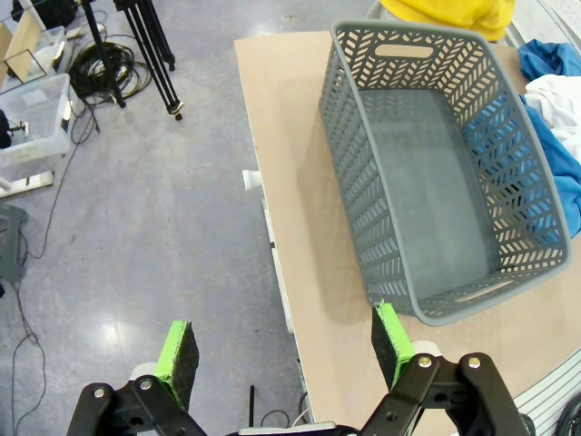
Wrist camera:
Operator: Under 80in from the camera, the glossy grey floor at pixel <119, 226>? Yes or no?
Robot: Yes.
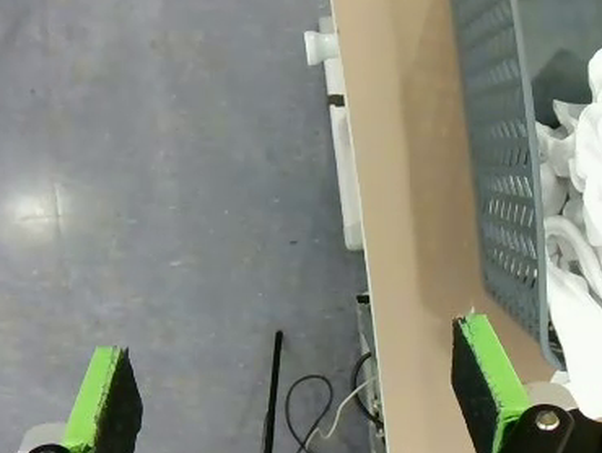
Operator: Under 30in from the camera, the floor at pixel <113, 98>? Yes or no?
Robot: No.
